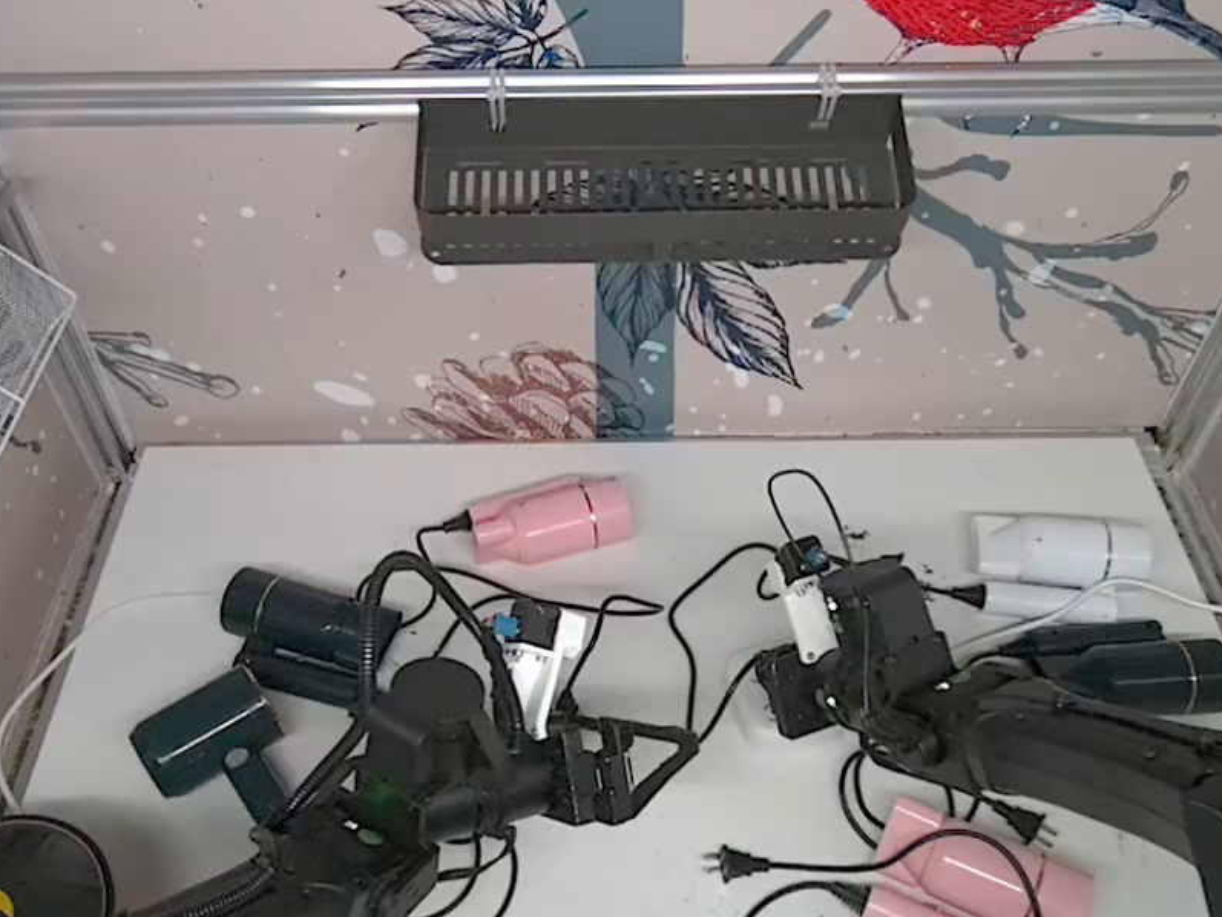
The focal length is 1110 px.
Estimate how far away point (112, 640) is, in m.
1.073
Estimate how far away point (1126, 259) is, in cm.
110.2
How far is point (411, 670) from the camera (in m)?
0.677
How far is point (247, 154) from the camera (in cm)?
102.4
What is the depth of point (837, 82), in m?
0.924
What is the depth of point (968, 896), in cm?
86.1
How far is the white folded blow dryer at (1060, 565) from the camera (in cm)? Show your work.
Physical size ≈ 17.0 cm
Edge pixels: (969, 565), (1152, 565)
Size in pixels = 1152 - 969 = 183 px
Distance = focal length × physical size / size in pixels = 1110 × 17.0 / 183 = 103.1 cm
